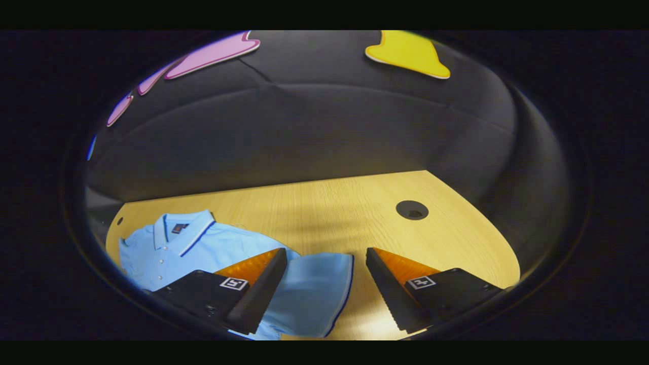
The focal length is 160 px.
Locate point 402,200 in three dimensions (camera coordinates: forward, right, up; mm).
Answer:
(234, 131, -11)

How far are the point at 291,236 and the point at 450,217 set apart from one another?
253 mm

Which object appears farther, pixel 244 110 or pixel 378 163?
pixel 378 163

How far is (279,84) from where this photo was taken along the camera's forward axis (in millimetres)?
154

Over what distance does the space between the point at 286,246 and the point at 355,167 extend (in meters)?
0.230

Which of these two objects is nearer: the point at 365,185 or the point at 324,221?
the point at 324,221

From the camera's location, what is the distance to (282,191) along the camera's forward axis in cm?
27.6

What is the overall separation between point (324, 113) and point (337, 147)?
8.1cm

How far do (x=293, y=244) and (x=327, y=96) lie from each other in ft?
0.801

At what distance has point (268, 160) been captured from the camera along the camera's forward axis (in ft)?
0.900

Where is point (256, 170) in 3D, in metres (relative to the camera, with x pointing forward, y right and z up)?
(0.287, -0.139, 0.056)

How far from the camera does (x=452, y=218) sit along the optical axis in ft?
0.585

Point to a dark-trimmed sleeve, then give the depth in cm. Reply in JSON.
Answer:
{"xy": [317, 289], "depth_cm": 12.3}

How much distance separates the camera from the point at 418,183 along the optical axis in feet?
0.908

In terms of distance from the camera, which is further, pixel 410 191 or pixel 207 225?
pixel 410 191

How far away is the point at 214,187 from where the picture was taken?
0.978 feet

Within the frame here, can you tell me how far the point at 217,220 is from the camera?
8.53 inches

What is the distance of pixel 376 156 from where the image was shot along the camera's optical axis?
0.993ft
